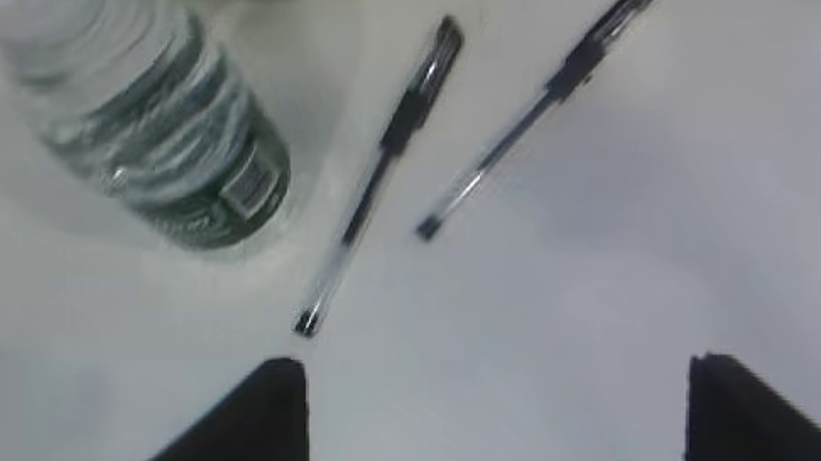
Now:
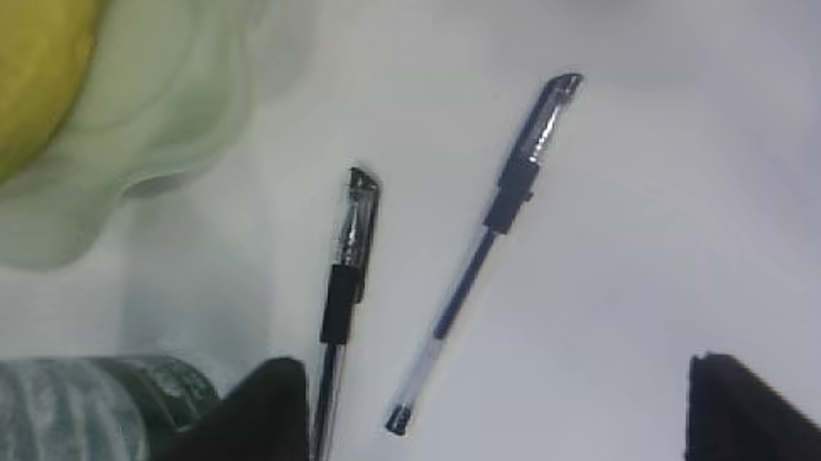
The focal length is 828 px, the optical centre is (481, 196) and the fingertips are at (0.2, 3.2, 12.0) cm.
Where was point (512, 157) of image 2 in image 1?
[584, 42]
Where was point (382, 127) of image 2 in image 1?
out of view
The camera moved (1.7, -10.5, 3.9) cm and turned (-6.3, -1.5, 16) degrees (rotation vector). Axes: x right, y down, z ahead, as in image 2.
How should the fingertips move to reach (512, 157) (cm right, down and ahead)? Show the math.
In image 1: (584, 42)
Lens distortion: small
With the camera's turn undone = (584, 42) rotated by (6.3, 1.5, -16) degrees = (548, -81)
Disparity in y = -81 - 157 = -238 px
Pixels from centre = -81 - 196 = -277 px
Depth = (focal length · move down - pixels from centre · move ahead) / disparity = (828 · (-10.5) - (-277) · 3.9) / (-238) = (-8694 - (-1080.3)) / (-238) = -7613.7 / (-238) = 32.0 cm
Right of the camera = (x - centre x) · depth / focal length = (512 - 481) · 32.0 / 828 = 1.2 cm
Down from the camera = (y - centre y) · depth / focal length = (157 - 196) · 32.0 / 828 = -1.5 cm
Offset = (right, down, depth) - fingertips = (1.2, -1.5, 32.0) - (0.2, 3.2, 12.0) = (1.0, -4.7, 20.0) cm
Between the fingers? no
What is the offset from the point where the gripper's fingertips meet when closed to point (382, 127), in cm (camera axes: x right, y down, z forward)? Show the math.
In image 1: out of view, so can't triangulate
Depth by eye ≈ 33.4 cm
Right of the camera = (x - centre x) · depth / focal length = (382 - 481) · 33.4 / 828 = -4.0 cm
Down from the camera = (y - centre y) · depth / focal length = (127 - 196) · 33.4 / 828 = -2.8 cm
Offset = (right, down, depth) - fingertips = (-4.0, -2.8, 33.4) - (0.2, 3.2, 12.0) = (-4.2, -6.0, 21.4) cm
Between the fingers? no
